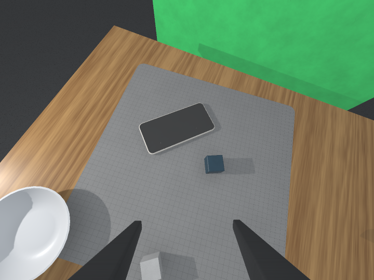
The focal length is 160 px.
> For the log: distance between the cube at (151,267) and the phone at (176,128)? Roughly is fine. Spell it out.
Twenty-four centimetres.
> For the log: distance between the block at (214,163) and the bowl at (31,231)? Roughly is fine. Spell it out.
Thirty-three centimetres.
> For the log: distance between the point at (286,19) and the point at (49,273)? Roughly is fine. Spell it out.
Eighty-two centimetres.
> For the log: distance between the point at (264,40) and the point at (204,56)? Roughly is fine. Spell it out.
Twenty-five centimetres.
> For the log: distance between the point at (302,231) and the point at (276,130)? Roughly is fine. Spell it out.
Twenty-one centimetres.
